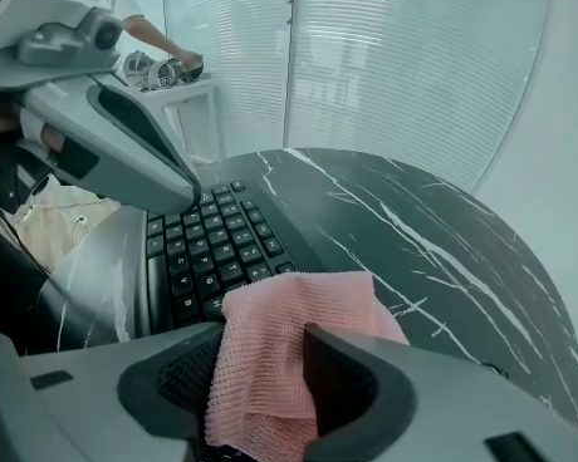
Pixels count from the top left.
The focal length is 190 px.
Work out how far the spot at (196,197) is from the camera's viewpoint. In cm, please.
10.6 cm
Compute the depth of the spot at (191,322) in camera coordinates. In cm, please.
10.9 cm
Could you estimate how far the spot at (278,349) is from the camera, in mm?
106 mm
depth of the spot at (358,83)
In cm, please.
73.1 cm
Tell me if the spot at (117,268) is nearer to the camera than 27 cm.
yes
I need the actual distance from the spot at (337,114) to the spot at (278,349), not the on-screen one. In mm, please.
1051 mm
